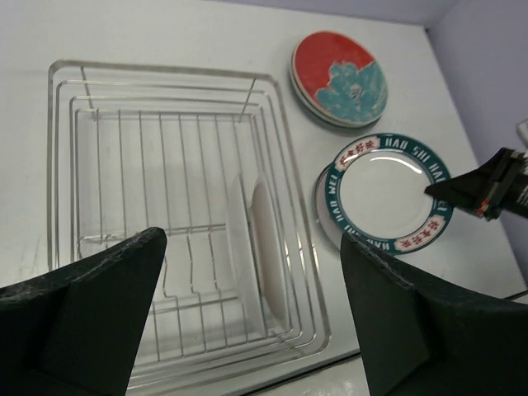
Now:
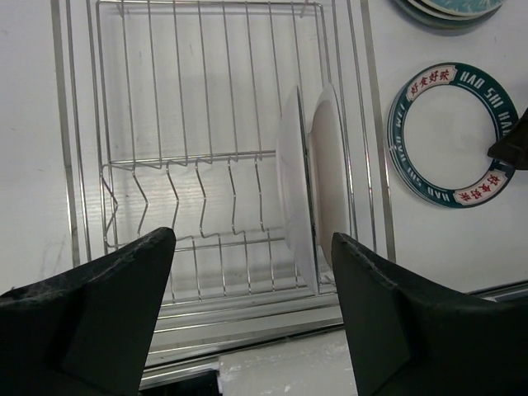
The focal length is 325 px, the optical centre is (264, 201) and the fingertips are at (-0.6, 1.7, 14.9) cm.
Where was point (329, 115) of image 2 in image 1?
[264, 194]
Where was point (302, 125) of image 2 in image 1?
[245, 201]
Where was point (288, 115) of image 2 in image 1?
[233, 194]
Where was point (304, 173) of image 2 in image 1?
[249, 237]
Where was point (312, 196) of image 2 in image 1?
[256, 258]
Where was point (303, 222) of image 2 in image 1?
[251, 277]
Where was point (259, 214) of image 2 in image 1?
[213, 275]
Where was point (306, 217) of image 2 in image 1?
[253, 274]
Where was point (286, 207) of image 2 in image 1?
[236, 266]
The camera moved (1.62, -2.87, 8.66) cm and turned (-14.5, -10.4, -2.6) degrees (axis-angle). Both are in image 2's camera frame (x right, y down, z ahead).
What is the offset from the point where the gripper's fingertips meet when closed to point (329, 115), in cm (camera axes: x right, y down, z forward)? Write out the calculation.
Same point in image 1: (264, 194)
Lens distortion: small
Without the rotation = (264, 194) rotated by (14.5, 10.4, 2.6) degrees = (327, 110)
Parallax in y = 110 - 115 = -5 px, too small to triangulate
Depth ≈ 23.9 cm
Right of the camera = (x - centre x) * depth / focal length = (329 - 264) * 23.9 / 325 = 4.8 cm
Down from the camera = (y - centre y) * depth / focal length = (115 - 201) * 23.9 / 325 = -6.3 cm
Offset = (right, down, depth) - fingertips = (4.8, -6.3, 23.9) - (-0.6, 1.7, 14.9) = (5.4, -8.0, 9.0) cm
Would closing now pinch that exact spot? no
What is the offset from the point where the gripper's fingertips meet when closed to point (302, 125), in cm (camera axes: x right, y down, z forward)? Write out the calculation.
Same point in image 1: (245, 201)
Lens distortion: small
Without the rotation = (245, 201) rotated by (14.5, 10.4, 2.6) degrees = (307, 117)
Parallax in y = 117 - 125 = -8 px, too small to triangulate
Depth ≈ 23.4 cm
Right of the camera = (x - centre x) * depth / focal length = (302 - 264) * 23.4 / 325 = 2.7 cm
Down from the camera = (y - centre y) * depth / focal length = (125 - 201) * 23.4 / 325 = -5.5 cm
Offset = (right, down, depth) - fingertips = (2.7, -5.5, 23.4) - (-0.6, 1.7, 14.9) = (3.3, -7.2, 8.5) cm
Would closing now pinch that exact spot? no
